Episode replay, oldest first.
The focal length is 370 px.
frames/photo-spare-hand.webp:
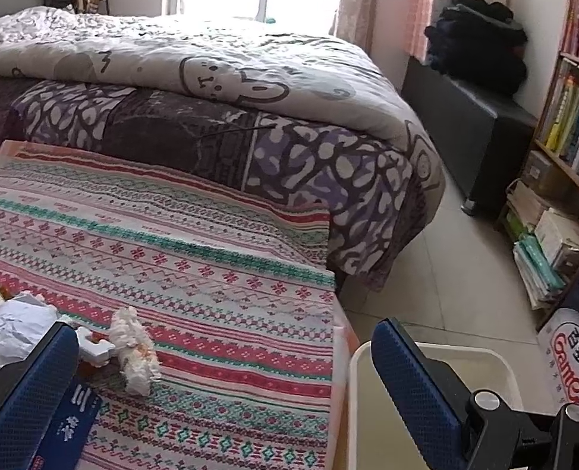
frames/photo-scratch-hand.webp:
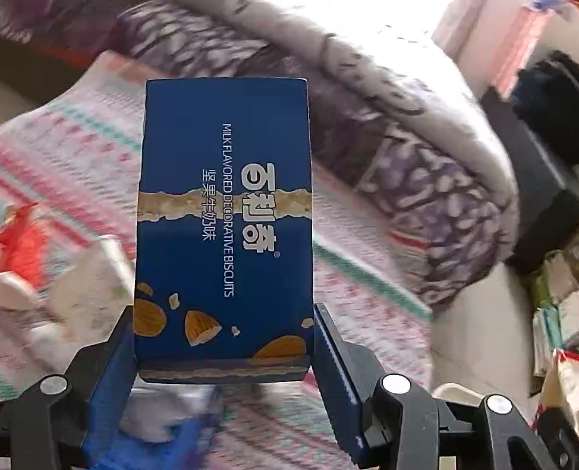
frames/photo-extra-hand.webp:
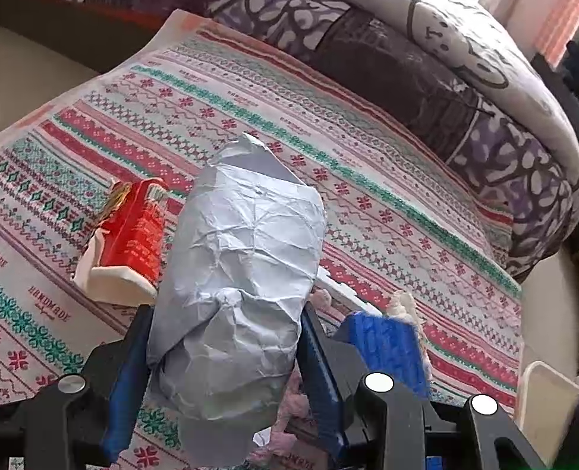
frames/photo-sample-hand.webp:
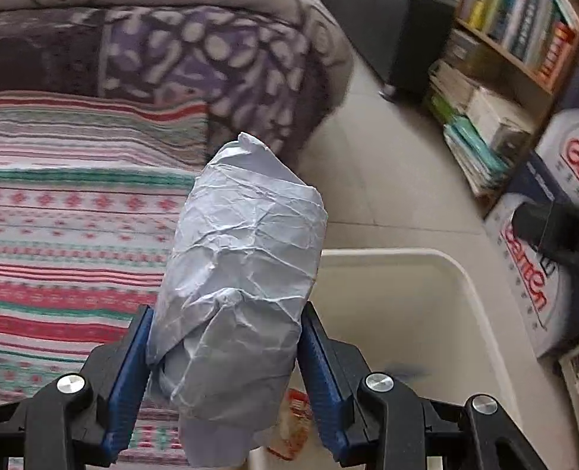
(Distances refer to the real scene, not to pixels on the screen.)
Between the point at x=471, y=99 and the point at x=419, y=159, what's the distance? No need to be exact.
approx. 23 cm
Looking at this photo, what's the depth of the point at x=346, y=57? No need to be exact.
approx. 58 cm
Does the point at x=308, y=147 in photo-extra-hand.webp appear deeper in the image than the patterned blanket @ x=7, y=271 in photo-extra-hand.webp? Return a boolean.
true
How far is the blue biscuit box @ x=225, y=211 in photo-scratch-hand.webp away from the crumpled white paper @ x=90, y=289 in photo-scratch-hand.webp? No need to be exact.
approx. 21 cm
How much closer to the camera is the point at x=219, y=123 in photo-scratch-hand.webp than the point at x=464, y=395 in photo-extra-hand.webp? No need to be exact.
21 cm
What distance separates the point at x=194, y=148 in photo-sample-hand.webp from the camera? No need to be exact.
approx. 40 cm
